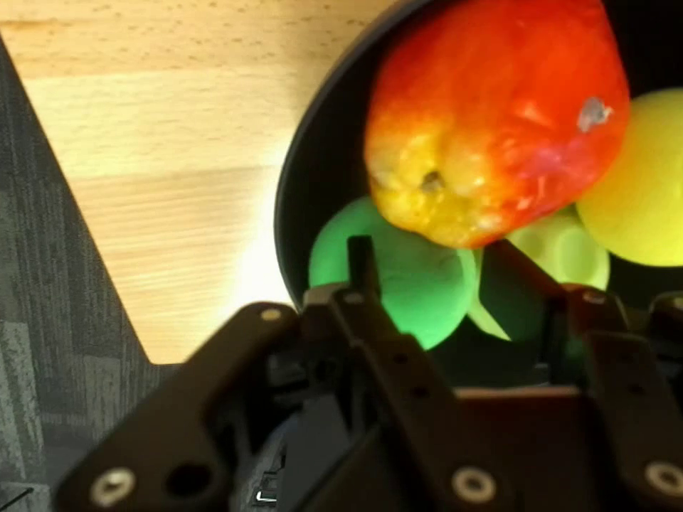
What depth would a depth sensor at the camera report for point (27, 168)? 118.7 centimeters
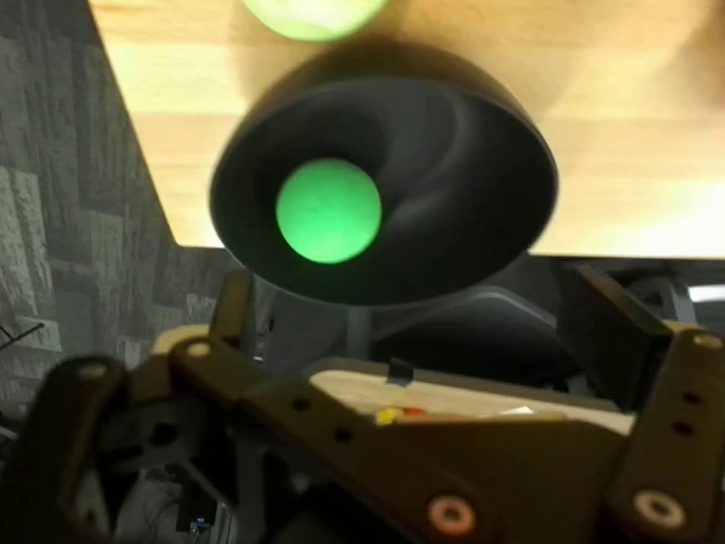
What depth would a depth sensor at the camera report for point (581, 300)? 15.4 centimeters
